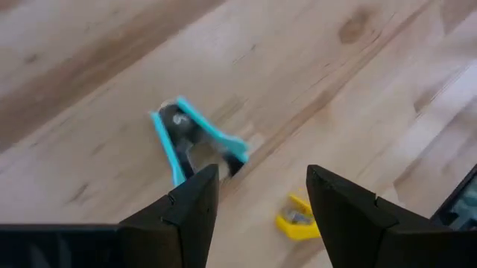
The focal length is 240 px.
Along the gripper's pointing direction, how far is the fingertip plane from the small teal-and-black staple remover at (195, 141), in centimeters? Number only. 3.4
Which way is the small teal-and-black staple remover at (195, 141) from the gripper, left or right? left
